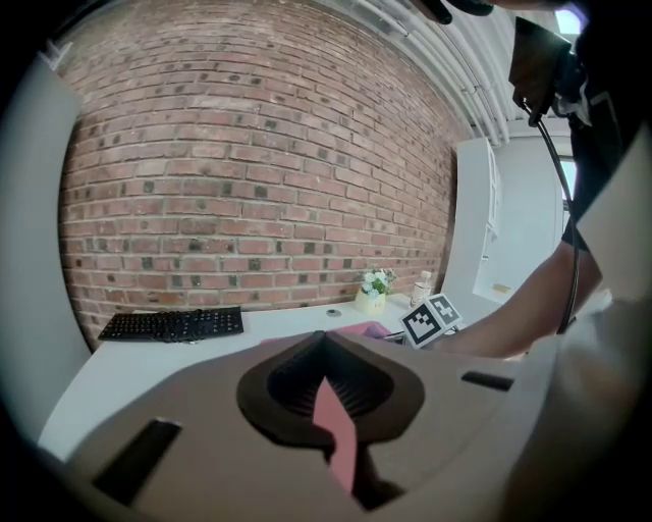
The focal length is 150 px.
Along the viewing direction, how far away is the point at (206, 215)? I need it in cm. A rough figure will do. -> Approx. 38 cm.
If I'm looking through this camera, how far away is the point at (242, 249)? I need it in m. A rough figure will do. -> Approx. 0.46 m.
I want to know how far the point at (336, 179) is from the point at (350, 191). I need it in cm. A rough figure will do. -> Approx. 8 cm.
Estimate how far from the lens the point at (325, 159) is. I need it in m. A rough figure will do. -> Approx. 0.51 m.
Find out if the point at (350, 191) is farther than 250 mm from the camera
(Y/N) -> Y.
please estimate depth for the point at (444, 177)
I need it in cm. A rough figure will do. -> Approx. 91 cm.
